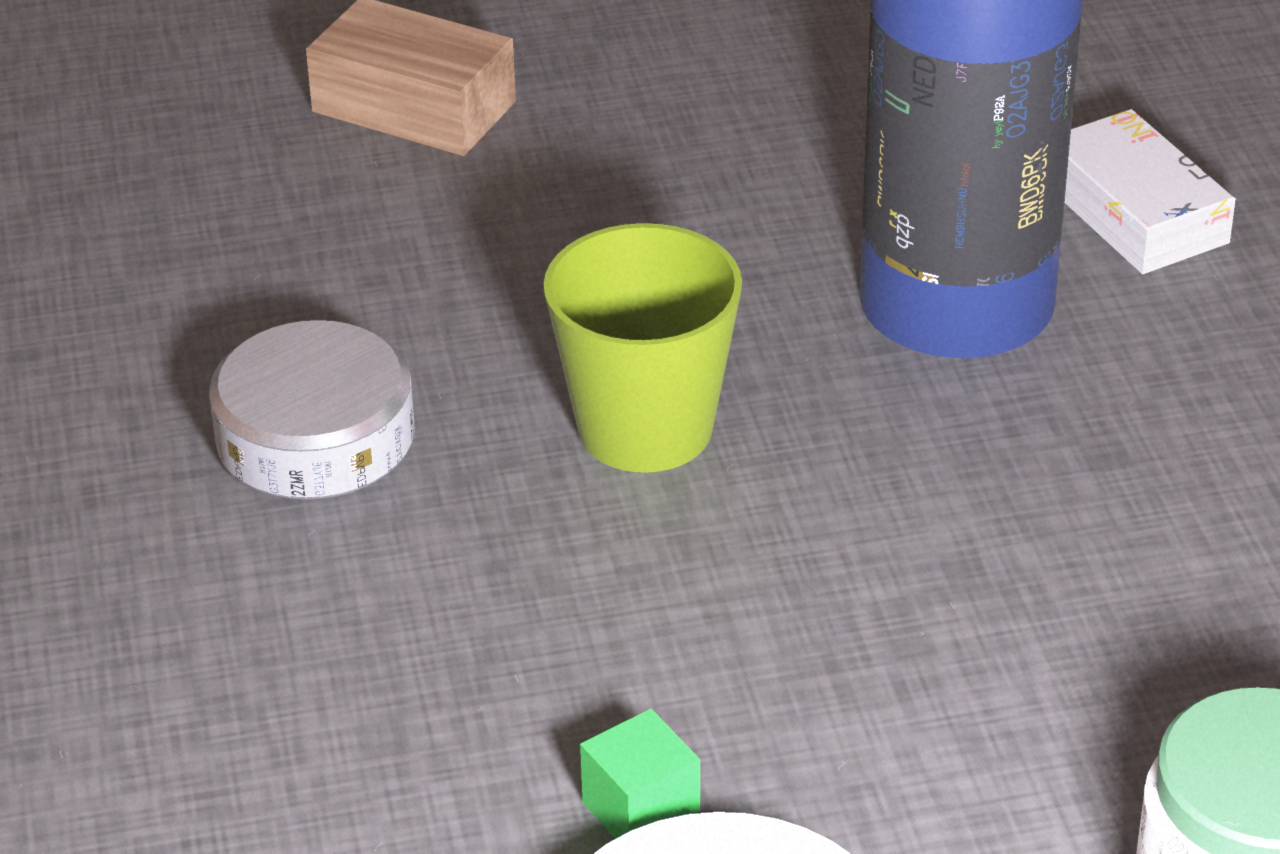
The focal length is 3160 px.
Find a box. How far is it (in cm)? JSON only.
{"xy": [1144, 193], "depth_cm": 143.9}
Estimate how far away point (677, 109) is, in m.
1.542
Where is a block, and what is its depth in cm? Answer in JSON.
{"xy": [412, 75], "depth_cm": 150.2}
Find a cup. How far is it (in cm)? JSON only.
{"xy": [643, 380], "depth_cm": 129.4}
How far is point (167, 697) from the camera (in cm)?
124.0
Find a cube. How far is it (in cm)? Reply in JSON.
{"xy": [639, 775], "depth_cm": 116.1}
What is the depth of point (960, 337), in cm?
138.5
